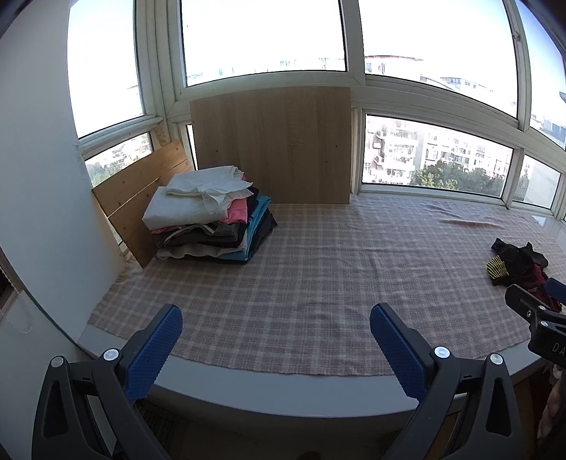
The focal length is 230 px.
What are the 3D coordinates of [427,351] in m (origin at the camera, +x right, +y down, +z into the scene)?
(0.055, 0.045, 0.064)

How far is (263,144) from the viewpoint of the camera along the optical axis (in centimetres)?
71.7

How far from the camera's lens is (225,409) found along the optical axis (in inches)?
10.89

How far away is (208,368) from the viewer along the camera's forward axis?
0.327 m

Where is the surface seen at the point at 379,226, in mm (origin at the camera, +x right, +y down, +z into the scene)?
(296, -12, 653)

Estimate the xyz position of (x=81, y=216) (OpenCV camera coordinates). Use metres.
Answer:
(-0.498, -0.040, 0.398)

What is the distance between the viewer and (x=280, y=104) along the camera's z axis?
64.9 cm

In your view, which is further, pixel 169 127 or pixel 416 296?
pixel 169 127

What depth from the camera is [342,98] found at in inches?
24.21

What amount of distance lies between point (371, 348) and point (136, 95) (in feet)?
3.398

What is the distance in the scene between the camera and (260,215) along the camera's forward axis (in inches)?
25.13

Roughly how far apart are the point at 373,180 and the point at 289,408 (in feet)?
2.726

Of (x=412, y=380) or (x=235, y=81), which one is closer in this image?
(x=412, y=380)

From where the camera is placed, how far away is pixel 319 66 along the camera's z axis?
615 millimetres

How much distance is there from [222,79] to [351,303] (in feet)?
2.607

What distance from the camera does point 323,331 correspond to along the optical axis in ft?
1.268

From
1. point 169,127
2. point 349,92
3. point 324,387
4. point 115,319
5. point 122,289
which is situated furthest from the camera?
point 169,127

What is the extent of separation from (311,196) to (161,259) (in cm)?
52.8

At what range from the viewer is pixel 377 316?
9.9 centimetres

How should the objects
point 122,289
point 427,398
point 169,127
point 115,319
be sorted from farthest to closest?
point 169,127 > point 122,289 > point 115,319 > point 427,398

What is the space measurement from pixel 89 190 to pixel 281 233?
0.559 meters

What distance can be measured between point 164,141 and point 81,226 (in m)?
0.452

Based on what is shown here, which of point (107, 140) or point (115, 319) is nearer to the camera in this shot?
point (115, 319)
